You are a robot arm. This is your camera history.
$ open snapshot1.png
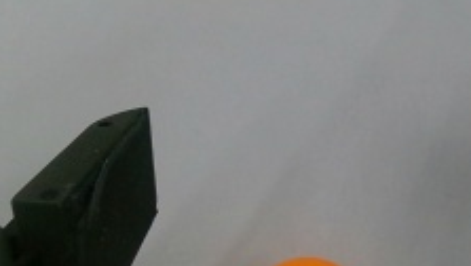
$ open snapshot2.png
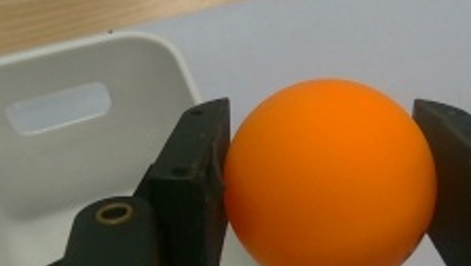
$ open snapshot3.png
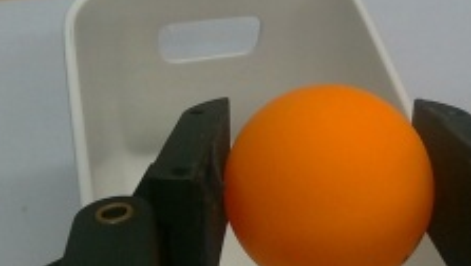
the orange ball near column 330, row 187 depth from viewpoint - 8 cm.
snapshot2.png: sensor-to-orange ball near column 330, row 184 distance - 8 cm.
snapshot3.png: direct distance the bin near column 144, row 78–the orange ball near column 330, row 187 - 13 cm.
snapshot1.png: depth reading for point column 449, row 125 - 22 cm.
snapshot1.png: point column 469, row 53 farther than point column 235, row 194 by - 7 cm.
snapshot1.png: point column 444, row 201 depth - 20 cm.
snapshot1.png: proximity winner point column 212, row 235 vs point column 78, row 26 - Point column 212, row 235.
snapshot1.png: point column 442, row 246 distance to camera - 18 cm.
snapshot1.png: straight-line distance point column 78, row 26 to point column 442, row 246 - 20 cm.
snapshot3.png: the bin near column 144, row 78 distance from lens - 20 cm.
